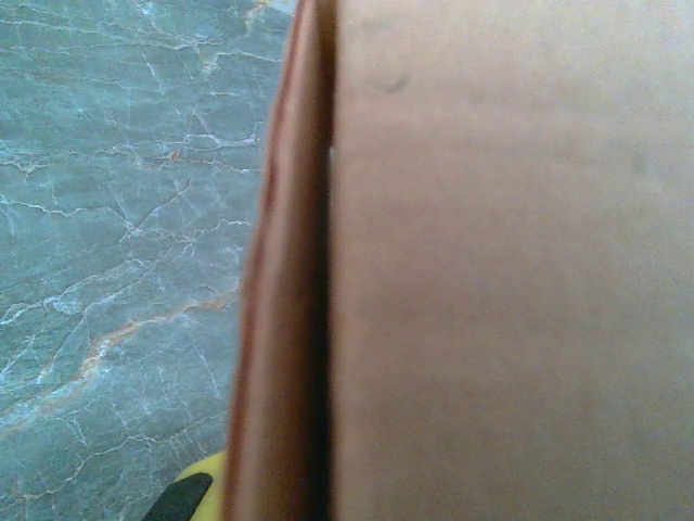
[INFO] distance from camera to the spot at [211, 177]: 0.250m
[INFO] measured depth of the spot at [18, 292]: 0.177m
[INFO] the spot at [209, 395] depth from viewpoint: 0.201m
